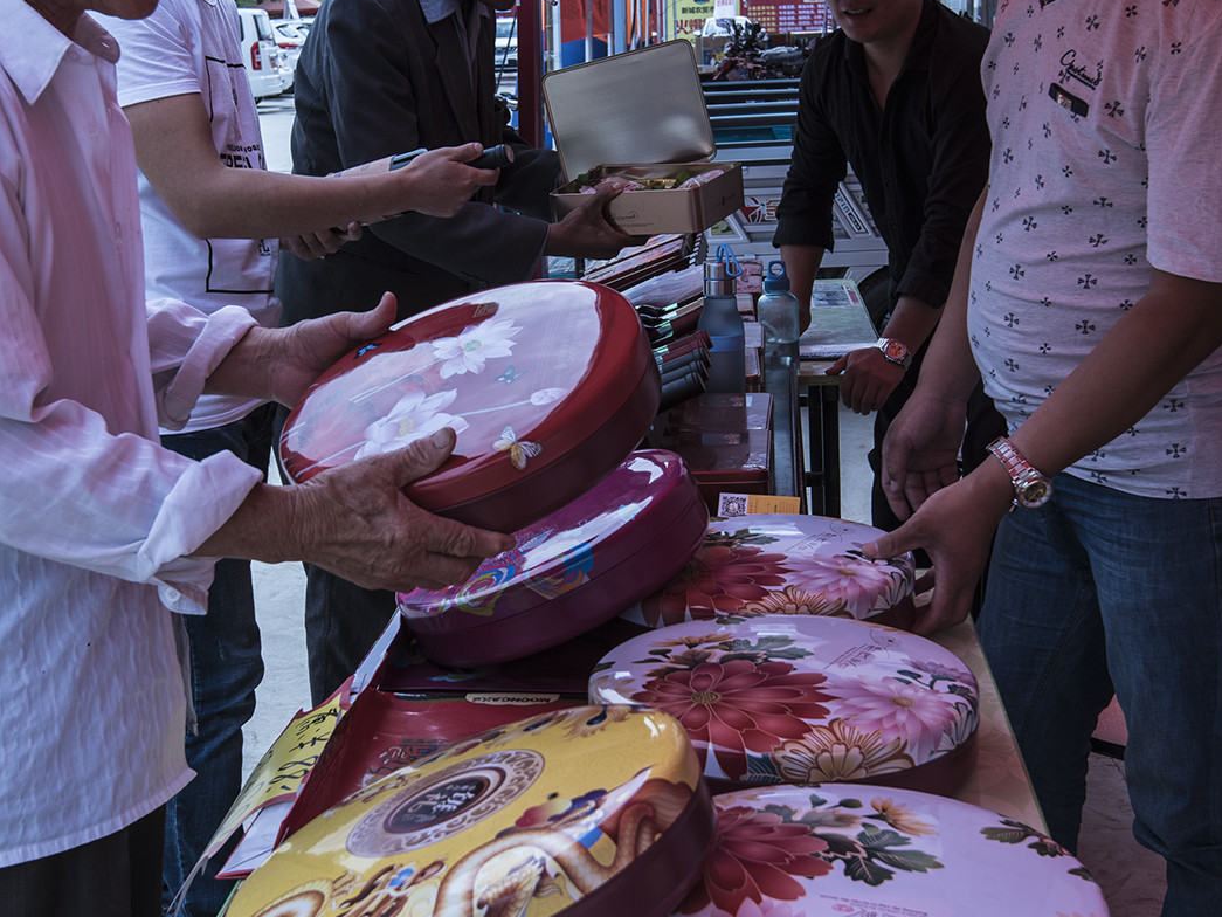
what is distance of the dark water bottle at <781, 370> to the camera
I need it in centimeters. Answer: about 168.2 centimeters
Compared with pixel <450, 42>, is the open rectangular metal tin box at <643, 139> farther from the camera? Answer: yes
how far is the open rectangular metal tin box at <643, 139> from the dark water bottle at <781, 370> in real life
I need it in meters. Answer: about 0.352 meters
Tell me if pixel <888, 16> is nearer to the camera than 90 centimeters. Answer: no
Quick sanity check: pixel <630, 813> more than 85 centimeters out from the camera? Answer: no
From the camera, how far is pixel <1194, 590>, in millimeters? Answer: about 1017 millimeters
